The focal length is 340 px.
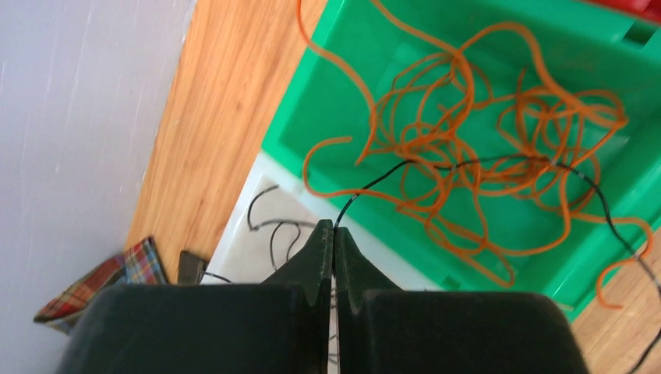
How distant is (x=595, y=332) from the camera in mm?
186

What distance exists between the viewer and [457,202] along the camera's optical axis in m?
0.207

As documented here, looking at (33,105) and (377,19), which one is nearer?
(377,19)

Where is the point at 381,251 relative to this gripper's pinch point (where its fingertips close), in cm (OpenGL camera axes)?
(2.2, -1.0, -1.1)

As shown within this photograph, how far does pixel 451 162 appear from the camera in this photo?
0.205 m

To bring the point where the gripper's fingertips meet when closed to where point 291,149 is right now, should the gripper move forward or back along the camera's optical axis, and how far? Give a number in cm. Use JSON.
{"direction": "forward", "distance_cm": 3.7}

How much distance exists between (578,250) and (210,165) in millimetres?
295

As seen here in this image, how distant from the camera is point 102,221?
0.368 metres

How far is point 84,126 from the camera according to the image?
11.94 inches

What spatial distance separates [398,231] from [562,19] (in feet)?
0.341

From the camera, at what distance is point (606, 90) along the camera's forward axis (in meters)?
0.147

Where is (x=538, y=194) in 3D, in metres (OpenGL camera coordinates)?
(0.114, -0.002, -0.188)

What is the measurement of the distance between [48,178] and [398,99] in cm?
31.7

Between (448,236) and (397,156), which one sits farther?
(397,156)

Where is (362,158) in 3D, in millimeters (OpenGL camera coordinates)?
(18, 22, -227)

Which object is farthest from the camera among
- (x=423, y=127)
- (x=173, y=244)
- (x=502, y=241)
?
(x=173, y=244)

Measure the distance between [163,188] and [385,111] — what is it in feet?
0.866

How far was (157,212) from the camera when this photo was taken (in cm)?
37.1

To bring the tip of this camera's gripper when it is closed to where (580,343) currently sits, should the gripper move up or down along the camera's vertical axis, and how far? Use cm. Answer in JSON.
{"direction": "down", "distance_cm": 6.9}

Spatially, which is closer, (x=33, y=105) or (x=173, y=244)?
(x=33, y=105)

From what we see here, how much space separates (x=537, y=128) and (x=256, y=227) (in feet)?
0.580

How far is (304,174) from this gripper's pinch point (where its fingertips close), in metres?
0.042

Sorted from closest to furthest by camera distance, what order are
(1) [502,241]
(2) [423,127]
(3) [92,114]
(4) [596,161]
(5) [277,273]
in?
(5) [277,273], (4) [596,161], (1) [502,241], (2) [423,127], (3) [92,114]

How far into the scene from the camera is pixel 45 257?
1.110 ft

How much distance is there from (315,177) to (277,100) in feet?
0.434

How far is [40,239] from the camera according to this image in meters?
0.325

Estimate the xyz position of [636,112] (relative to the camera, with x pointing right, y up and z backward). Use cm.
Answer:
(13.7, 3.5, -15.1)
